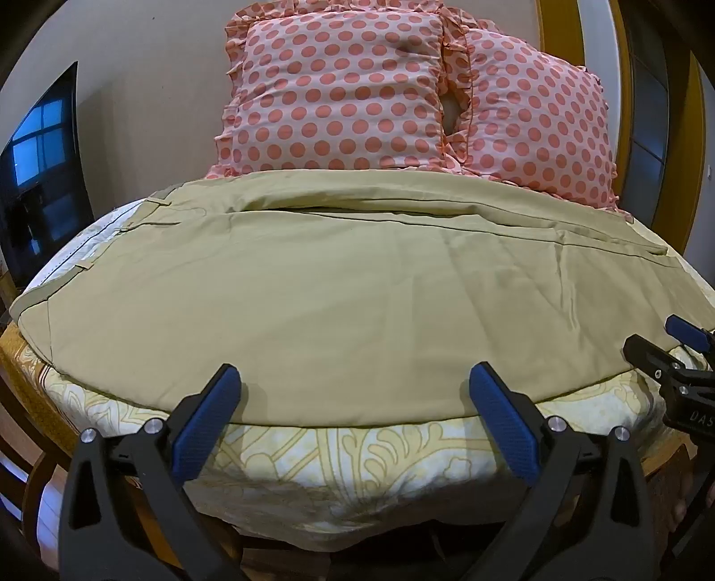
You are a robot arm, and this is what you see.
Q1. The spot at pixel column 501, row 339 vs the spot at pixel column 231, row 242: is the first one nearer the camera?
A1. Yes.

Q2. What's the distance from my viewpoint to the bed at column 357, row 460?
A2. About 8.6 cm.

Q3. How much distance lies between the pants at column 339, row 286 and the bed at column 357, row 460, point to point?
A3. About 10.9 cm.

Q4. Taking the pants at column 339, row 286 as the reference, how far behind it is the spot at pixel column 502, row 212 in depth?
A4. About 10.4 cm.

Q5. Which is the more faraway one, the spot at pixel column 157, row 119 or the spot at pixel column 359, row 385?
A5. The spot at pixel column 157, row 119.

